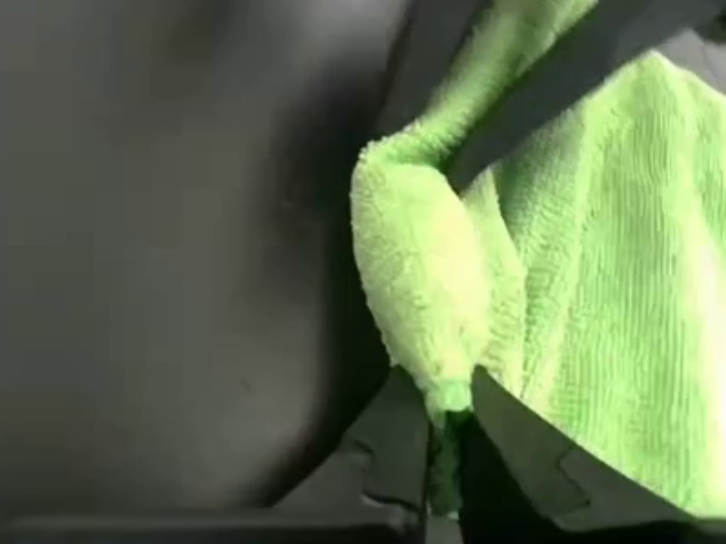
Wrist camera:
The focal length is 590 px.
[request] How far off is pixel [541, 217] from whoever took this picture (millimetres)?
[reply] 143
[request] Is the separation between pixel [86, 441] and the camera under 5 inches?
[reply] Yes
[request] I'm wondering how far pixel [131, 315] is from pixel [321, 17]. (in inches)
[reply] 3.4
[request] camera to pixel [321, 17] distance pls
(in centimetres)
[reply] 14.6
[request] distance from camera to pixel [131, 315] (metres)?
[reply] 0.103
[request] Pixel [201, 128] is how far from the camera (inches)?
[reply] 4.8
